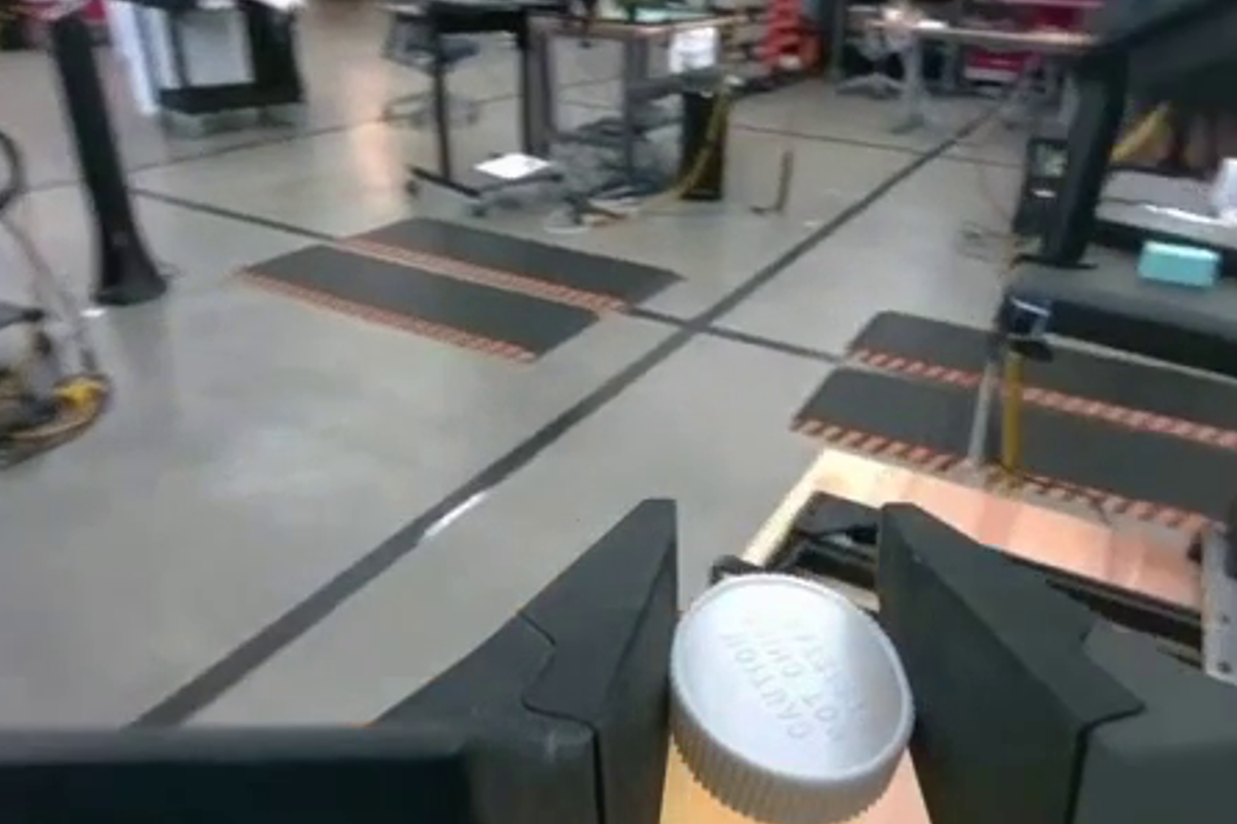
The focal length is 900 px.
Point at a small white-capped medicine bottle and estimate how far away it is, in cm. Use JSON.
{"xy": [791, 706], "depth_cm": 8.9}
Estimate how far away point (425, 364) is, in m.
2.815
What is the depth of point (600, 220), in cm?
418.6
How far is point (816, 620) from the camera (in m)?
0.099
